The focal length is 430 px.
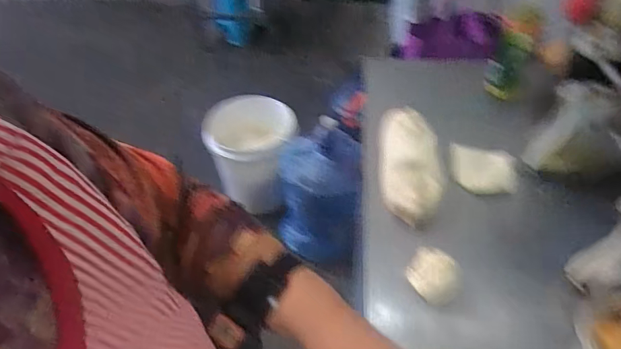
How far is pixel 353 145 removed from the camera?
134.0cm

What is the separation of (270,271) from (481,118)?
0.810 metres

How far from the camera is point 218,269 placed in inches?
14.57

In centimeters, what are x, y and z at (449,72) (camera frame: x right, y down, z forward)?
(32.2, -23.6, 100.3)

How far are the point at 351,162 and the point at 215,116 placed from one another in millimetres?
597

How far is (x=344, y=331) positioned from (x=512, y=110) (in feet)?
2.533

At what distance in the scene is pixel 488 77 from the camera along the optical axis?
0.954 m

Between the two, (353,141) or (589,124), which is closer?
(589,124)

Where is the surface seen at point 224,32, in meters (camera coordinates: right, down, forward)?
(-0.494, -0.816, 2.494)

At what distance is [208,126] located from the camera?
1629 mm

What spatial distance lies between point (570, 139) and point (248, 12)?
6.418 feet

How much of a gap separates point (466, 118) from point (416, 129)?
13.17 inches

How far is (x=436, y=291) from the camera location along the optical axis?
0.592m

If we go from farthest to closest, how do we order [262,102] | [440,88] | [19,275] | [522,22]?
[262,102]
[440,88]
[522,22]
[19,275]

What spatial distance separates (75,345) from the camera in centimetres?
19.2

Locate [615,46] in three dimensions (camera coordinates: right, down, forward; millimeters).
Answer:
(397, -167, 563)

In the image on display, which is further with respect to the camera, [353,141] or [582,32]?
[353,141]

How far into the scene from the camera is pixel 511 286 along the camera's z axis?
70.9 cm

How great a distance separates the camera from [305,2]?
259.2 centimetres

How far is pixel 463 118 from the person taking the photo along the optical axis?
41.57 inches

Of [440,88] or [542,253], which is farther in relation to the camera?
[440,88]

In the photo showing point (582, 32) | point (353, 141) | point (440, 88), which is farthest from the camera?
point (353, 141)

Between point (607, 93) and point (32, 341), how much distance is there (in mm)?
718
